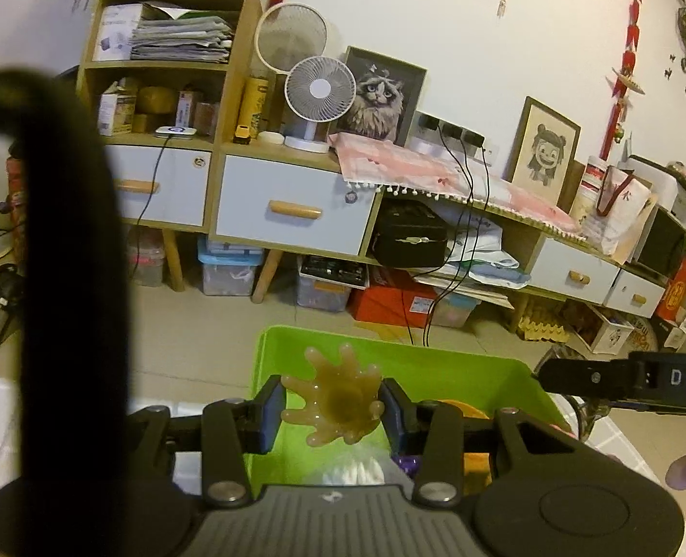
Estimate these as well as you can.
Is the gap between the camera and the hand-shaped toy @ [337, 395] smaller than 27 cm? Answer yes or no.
Yes.
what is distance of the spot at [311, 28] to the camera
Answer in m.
Roughly 0.825 m from the viewpoint.
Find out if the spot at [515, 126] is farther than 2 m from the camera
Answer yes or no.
No.
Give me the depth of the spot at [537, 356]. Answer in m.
Roughly 1.089 m from the viewpoint.
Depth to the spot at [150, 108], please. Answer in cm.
76.3 cm from the camera.
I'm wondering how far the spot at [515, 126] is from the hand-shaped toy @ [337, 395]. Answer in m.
Just about 1.263 m.
